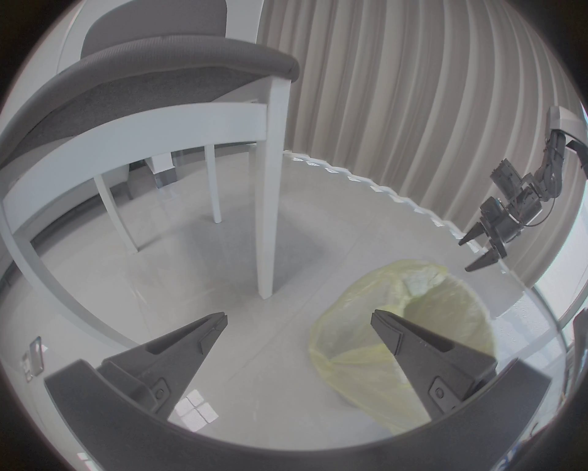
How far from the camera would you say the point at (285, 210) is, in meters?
about 0.76 meters
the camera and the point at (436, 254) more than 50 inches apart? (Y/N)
N
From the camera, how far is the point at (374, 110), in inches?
about 36 inches
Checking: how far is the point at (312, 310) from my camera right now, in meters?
about 0.41 meters
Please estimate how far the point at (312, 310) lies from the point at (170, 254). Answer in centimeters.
about 51 centimeters
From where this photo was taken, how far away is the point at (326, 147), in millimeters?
about 1358 millimeters
